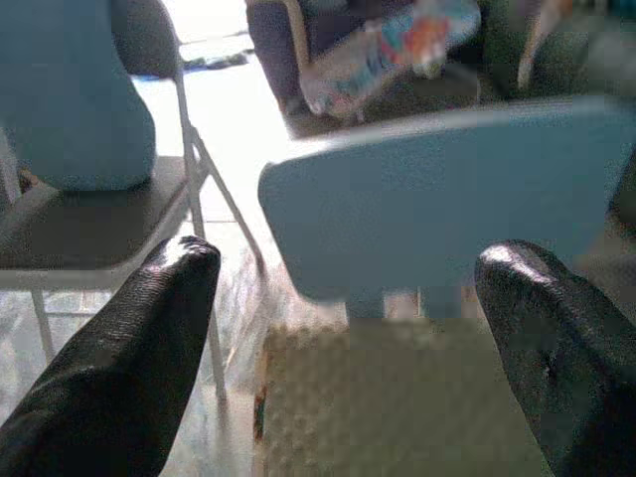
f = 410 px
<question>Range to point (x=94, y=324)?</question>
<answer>0.066 m</answer>
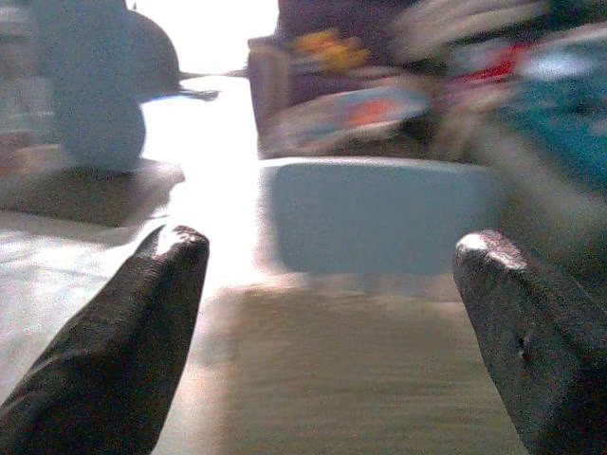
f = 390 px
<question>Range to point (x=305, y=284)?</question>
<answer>0.640 m</answer>
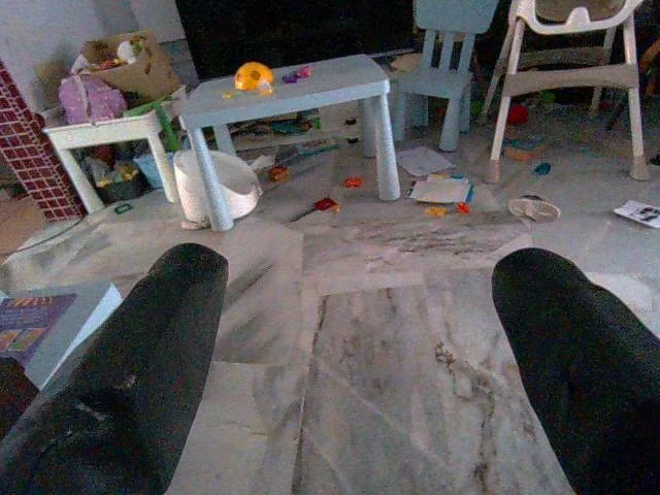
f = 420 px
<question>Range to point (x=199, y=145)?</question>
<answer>1.390 m</answer>
